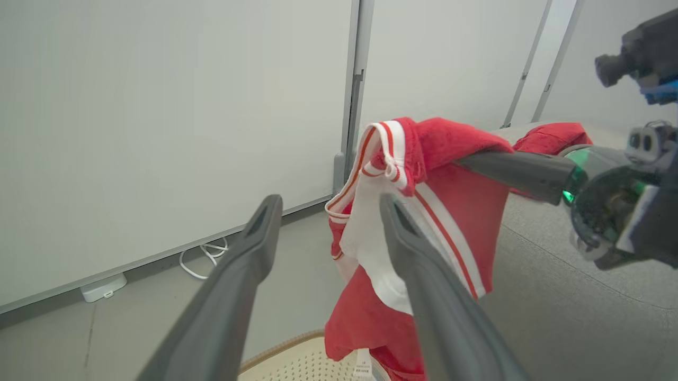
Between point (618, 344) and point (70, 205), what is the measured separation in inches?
36.94

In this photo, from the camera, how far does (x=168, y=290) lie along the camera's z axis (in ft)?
2.150

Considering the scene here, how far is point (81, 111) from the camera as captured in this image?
456 mm

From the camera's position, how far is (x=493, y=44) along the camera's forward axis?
1053 millimetres

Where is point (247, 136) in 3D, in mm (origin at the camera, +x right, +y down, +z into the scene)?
(-236, -121, 666)

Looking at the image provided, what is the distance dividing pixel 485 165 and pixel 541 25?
4.994ft

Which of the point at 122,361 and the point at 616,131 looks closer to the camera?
the point at 122,361

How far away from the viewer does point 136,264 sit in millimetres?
634

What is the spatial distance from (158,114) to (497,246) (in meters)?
0.691

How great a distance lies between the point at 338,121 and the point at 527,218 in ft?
1.871

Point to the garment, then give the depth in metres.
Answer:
[455, 212], 0.180 metres

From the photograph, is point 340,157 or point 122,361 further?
point 340,157

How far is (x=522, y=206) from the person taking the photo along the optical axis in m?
0.431

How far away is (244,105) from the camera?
627mm

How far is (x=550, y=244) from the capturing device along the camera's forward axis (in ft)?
1.222

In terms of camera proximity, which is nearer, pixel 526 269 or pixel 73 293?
pixel 526 269

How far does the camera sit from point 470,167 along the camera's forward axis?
16.2 cm

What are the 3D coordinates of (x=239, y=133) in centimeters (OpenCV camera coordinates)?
(-25.2, -12.6, 64.9)
